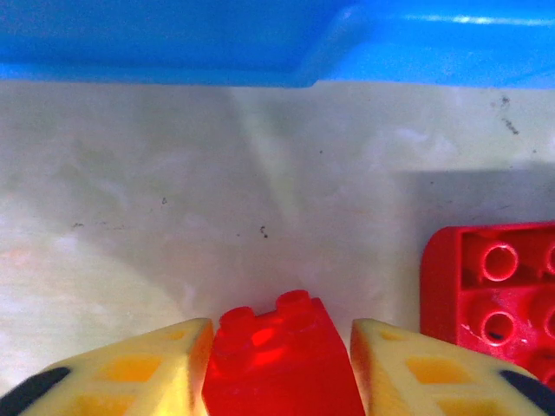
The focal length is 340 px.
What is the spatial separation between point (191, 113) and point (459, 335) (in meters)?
0.090

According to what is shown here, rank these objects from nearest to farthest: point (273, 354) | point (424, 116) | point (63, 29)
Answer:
point (63, 29) < point (273, 354) < point (424, 116)

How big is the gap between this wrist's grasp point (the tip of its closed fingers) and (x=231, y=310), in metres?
0.015

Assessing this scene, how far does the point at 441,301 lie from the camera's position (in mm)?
90

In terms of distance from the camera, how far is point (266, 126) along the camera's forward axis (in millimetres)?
95

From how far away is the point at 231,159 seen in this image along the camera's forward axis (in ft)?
0.312

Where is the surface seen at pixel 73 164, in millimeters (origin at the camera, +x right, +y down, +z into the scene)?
(-56, -12, 92)

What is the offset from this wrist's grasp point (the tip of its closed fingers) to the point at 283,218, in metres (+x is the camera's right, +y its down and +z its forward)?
(0.001, -0.027, 0.002)

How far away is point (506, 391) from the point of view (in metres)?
0.056

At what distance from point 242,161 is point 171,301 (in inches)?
1.77

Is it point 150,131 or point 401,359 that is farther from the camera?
point 150,131

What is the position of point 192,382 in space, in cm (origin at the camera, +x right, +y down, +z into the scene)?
(-1.9, 3.9, 7.5)

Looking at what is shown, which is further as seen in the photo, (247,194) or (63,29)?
(247,194)

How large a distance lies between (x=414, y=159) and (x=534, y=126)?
0.038 m

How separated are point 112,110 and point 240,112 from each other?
0.035m

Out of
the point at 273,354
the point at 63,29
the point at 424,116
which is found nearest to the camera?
the point at 63,29

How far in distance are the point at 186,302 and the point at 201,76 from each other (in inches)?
2.45

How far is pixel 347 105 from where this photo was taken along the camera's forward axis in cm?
9.6

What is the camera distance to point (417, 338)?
3.00 inches

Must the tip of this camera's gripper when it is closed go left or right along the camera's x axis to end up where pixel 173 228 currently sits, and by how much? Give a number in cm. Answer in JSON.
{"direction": "left", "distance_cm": 3.0}

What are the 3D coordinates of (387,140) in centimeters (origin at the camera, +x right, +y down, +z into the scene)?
(3.1, -1.9, 9.7)

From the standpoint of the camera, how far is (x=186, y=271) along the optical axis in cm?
9.7

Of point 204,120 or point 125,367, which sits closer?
point 125,367

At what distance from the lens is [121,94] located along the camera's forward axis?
3.60 inches

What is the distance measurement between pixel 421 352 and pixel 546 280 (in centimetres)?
4.3

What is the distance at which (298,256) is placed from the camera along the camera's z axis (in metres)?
0.099
